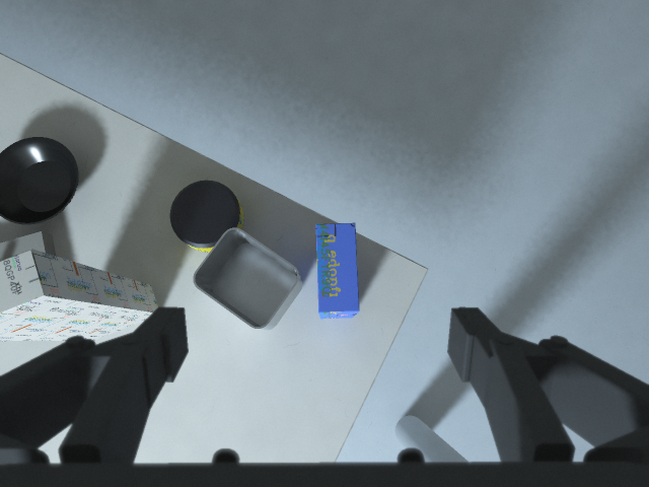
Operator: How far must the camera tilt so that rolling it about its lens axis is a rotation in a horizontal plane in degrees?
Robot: 11
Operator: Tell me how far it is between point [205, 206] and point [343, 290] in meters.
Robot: 0.221
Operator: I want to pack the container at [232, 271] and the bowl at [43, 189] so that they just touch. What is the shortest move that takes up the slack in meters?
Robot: 0.195
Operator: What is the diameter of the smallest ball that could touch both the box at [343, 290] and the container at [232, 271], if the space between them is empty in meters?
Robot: 0.021
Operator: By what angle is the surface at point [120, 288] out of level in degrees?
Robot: 90
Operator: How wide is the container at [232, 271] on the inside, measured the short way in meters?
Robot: 0.075
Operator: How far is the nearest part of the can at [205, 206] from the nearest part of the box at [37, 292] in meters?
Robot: 0.067
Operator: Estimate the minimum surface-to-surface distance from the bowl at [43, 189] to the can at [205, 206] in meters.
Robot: 0.121
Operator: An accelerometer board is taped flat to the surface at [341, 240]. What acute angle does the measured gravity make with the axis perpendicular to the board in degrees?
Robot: 0
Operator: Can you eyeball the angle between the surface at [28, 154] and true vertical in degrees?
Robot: 44
